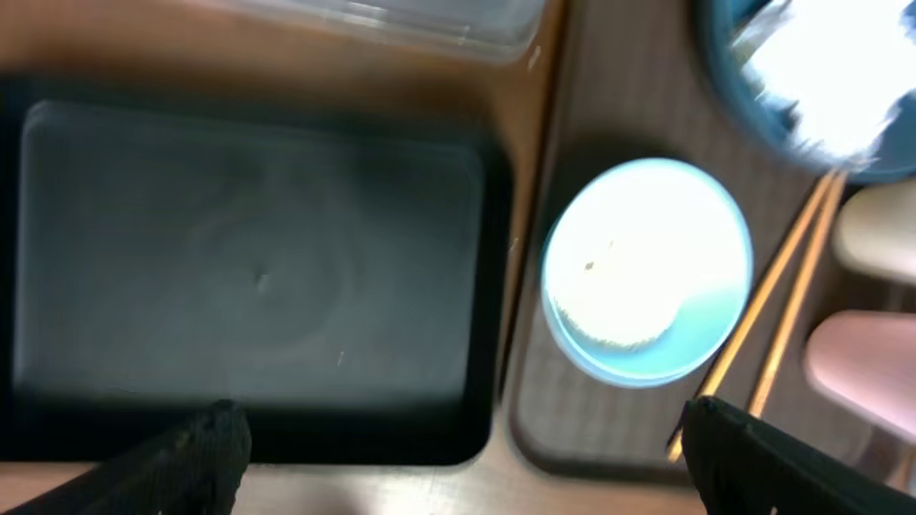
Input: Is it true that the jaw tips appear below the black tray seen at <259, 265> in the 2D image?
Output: yes
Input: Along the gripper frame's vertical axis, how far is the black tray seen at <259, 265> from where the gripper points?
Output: 0.048 meters down
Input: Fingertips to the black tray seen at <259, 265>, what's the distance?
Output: 0.206 meters
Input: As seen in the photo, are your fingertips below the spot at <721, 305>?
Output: yes
